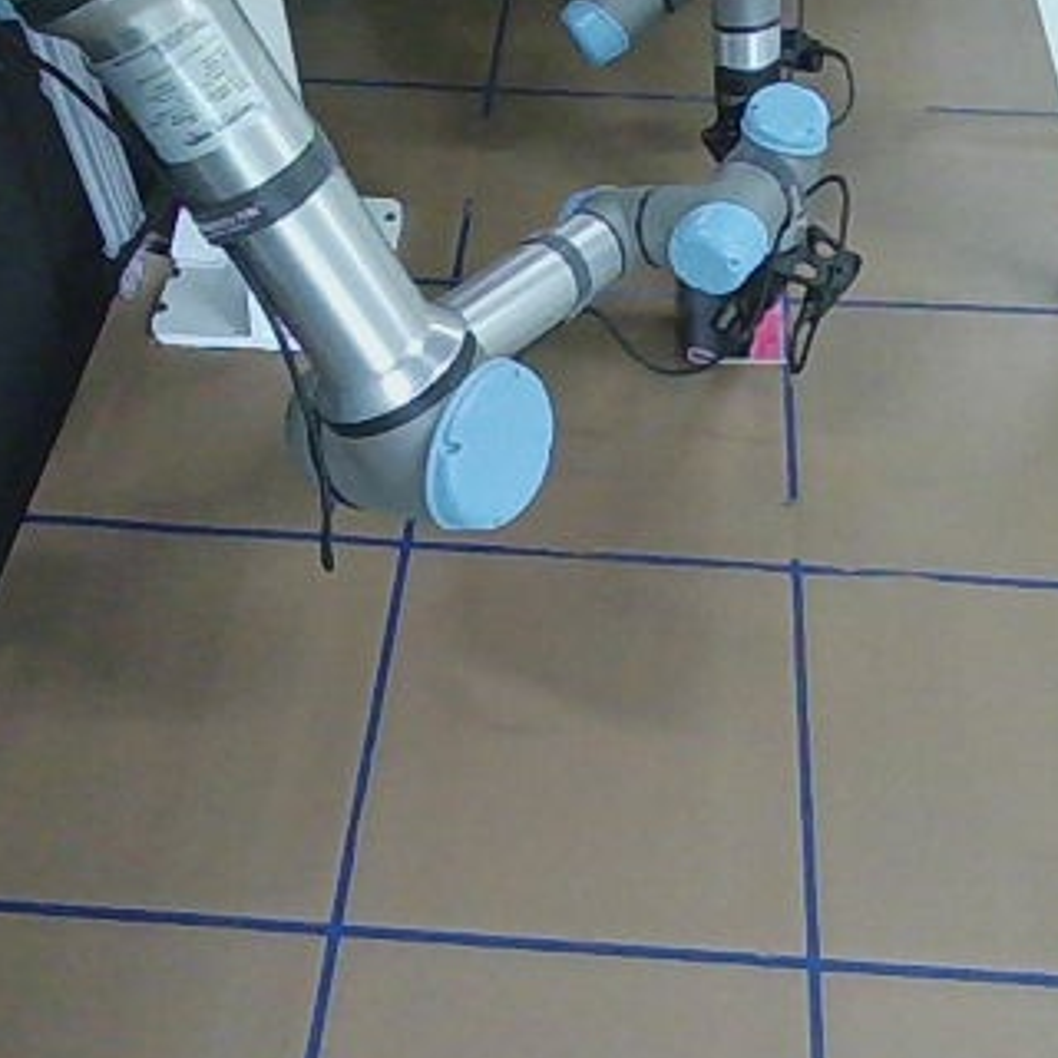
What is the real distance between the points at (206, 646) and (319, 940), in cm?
32.4
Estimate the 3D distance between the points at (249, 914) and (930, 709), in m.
0.640
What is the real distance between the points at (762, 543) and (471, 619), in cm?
31.1
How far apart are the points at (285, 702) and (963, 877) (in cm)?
62.9
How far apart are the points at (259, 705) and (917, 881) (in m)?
0.612
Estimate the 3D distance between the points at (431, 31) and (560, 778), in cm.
121.7
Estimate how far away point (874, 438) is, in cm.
133.5
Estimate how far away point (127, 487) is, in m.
1.293
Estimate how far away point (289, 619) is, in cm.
119.6
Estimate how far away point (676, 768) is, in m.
1.107
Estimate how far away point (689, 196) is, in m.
1.087
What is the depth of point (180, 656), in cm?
117.3
